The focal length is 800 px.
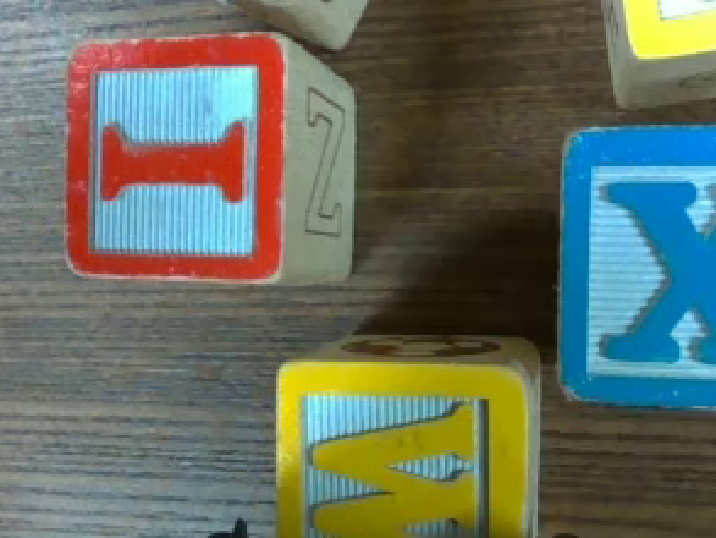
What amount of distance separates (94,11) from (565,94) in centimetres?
7.9

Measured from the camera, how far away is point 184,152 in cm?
9.7

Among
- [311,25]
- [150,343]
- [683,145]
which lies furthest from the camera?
[150,343]

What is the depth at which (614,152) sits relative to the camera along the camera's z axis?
0.273 ft

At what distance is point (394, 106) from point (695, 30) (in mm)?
50

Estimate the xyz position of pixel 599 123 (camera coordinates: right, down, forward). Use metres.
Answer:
(0.035, -0.021, 0.112)

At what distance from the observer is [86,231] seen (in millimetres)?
101

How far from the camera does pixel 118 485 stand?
13.5cm

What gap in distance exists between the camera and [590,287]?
0.09 meters

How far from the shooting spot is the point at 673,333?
0.270 feet

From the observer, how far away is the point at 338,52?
0.12 m

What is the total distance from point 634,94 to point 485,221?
1.12 inches

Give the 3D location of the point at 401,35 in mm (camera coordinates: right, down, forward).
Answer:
(7, -35, 120)

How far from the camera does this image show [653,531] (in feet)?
0.37

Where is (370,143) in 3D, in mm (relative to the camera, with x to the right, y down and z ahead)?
(2, -19, 122)

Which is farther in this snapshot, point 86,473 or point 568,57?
point 86,473

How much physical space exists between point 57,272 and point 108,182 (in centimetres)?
4.4

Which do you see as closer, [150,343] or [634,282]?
[634,282]

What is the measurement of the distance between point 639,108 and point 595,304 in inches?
1.51

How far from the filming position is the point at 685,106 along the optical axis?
10.9cm

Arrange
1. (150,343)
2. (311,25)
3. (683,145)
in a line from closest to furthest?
(683,145)
(311,25)
(150,343)

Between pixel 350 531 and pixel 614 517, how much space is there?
0.04 metres

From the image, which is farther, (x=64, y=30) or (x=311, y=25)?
(x=64, y=30)
